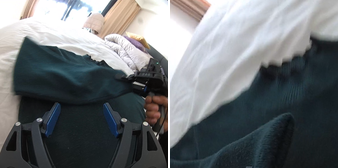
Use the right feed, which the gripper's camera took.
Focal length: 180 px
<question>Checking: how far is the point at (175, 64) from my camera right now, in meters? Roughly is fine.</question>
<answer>1.64</answer>
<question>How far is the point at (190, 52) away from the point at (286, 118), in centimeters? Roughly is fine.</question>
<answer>71</answer>
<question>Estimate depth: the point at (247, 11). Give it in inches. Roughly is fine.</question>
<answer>21</answer>
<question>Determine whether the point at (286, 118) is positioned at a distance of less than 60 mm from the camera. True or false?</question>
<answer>false</answer>
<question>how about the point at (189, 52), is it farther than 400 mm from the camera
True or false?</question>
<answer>true</answer>
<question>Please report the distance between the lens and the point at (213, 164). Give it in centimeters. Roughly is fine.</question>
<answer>19</answer>
